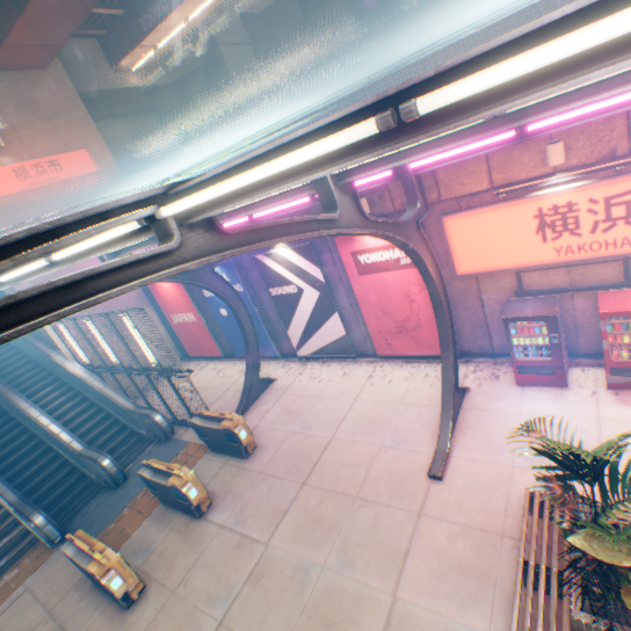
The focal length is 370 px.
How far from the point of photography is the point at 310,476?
30.9ft

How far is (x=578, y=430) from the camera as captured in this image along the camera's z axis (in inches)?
300

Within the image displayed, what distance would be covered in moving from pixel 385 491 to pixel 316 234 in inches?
239

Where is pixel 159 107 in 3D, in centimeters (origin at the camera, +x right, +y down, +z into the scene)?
(-903, -1212, 2148)

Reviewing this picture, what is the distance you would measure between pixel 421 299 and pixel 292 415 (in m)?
5.38

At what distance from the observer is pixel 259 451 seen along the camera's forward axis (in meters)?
11.0

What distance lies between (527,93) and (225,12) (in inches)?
1602

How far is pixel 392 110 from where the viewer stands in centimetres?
189

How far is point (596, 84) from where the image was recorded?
3.60 metres

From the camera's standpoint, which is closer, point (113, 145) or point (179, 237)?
point (179, 237)

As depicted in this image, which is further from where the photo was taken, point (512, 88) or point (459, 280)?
point (459, 280)

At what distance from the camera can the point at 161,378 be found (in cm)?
1865

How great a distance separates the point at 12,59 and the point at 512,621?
21.3m

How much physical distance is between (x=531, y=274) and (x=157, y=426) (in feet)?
41.0

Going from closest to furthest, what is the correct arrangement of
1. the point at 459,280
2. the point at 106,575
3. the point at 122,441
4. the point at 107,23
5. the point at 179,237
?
1. the point at 179,237
2. the point at 106,575
3. the point at 459,280
4. the point at 122,441
5. the point at 107,23

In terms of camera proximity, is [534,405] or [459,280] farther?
[459,280]

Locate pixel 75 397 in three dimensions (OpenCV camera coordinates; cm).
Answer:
(-946, 321, 1518)

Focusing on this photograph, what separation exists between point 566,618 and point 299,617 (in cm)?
421

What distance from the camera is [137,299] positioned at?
1805cm

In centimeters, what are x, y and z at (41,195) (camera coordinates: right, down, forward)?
(-1105, -487, 1523)

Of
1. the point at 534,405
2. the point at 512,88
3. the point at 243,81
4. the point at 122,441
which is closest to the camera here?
the point at 512,88

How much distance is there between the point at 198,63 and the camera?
22.1 meters

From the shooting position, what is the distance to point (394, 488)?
321 inches
